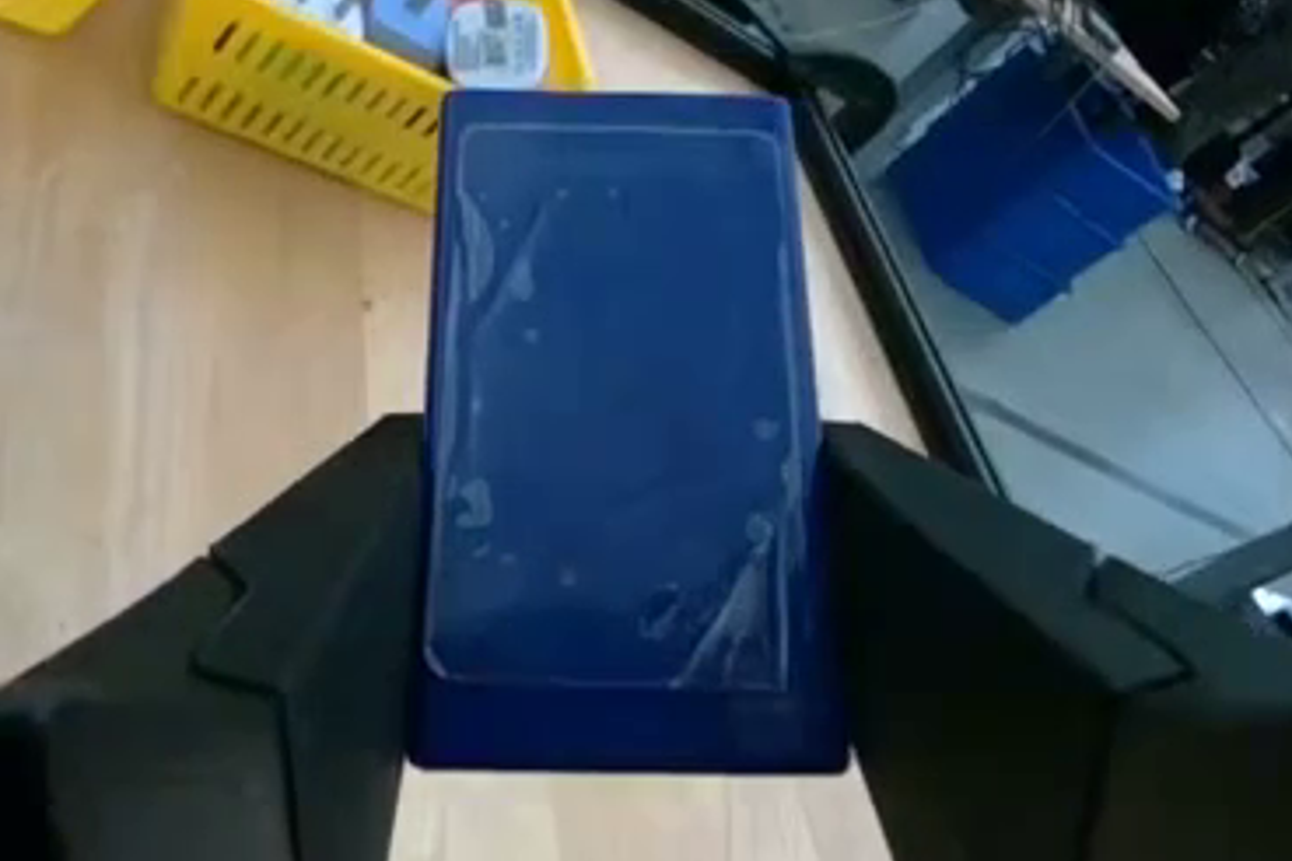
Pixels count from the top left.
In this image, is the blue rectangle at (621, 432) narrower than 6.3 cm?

Yes

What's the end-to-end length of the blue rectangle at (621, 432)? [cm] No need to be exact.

6

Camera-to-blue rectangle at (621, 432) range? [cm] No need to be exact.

9

